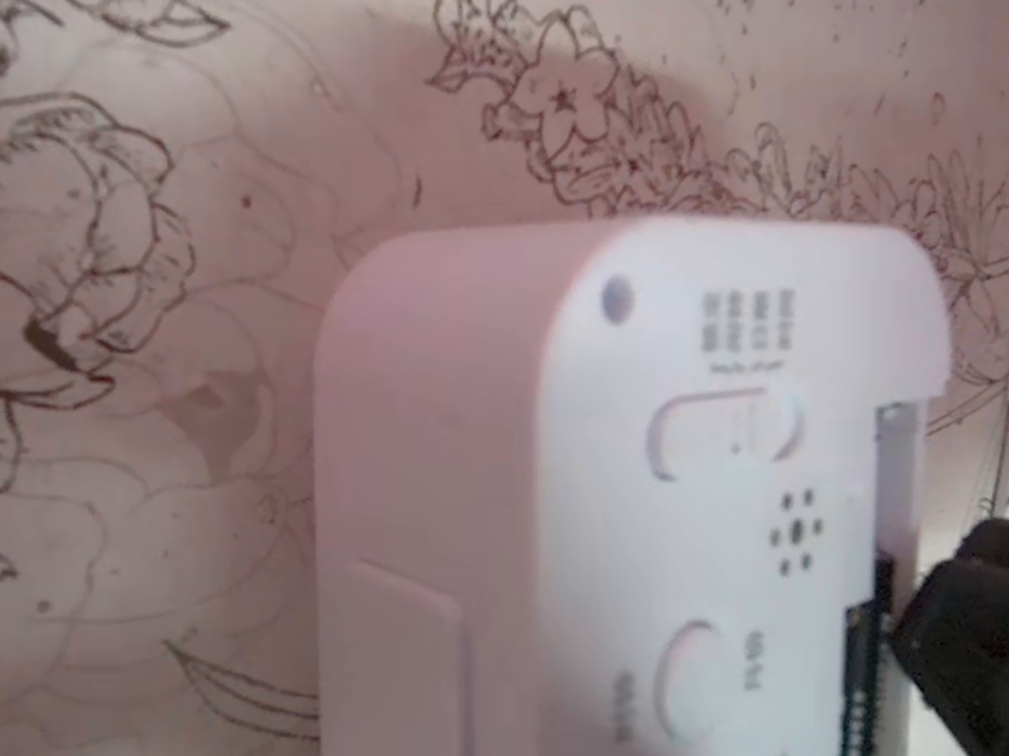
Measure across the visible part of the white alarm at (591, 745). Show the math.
Actual size ≈ 6.4 cm
Endpoints: (321, 745), (842, 745)
Size in pixels = 842 - 321 = 521 px
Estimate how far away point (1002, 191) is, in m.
0.22
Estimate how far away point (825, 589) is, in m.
0.11
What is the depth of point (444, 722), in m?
0.10
